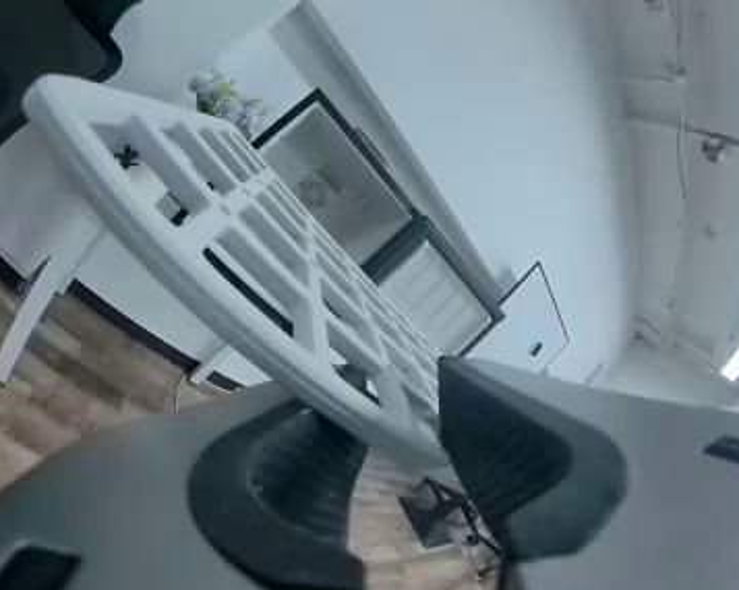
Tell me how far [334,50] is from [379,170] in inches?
24.00

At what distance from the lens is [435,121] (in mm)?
1049

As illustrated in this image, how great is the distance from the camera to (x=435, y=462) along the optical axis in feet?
0.356

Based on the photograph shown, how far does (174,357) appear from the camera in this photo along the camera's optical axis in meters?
1.331

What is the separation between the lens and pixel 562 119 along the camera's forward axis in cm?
124.3

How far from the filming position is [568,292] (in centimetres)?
196.4

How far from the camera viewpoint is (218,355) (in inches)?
54.35

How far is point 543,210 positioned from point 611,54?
41.84 inches

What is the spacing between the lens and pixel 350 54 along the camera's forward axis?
2.701 feet

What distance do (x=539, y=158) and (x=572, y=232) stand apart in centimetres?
63.3

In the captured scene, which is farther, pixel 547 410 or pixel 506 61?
pixel 506 61

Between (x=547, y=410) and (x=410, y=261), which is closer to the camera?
(x=547, y=410)

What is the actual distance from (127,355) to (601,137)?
266.2 cm

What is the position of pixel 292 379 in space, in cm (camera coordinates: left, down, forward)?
(1.9, 2.2, 8.1)

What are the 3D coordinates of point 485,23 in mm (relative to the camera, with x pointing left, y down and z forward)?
(-453, -1045, 870)

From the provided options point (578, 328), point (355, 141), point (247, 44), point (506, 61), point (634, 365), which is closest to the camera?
point (355, 141)

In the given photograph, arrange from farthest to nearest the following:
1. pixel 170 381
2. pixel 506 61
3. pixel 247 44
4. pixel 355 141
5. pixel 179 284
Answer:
pixel 170 381 → pixel 506 61 → pixel 247 44 → pixel 355 141 → pixel 179 284

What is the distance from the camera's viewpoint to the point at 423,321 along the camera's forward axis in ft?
2.666

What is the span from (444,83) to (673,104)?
4.936 ft

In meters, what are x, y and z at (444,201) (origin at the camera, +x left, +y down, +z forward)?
(-0.318, -0.390, 1.259)

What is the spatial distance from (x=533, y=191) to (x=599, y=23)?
1066mm

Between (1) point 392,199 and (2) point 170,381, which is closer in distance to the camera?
(1) point 392,199

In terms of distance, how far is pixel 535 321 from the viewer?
1806 millimetres
